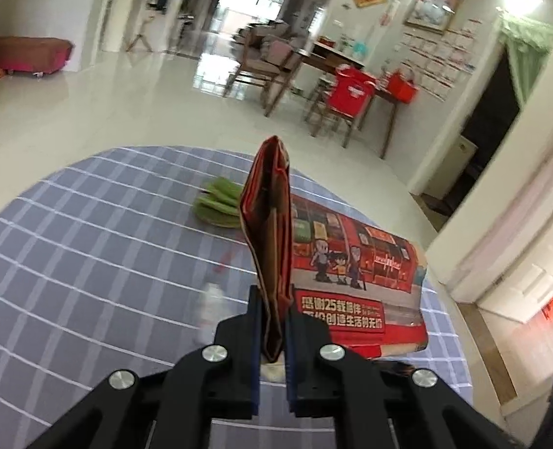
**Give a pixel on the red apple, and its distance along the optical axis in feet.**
I don't see any red apple in this image.

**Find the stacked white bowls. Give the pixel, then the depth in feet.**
This photo doesn't show any stacked white bowls.

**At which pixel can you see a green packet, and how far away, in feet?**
(218, 205), 1.1 ft

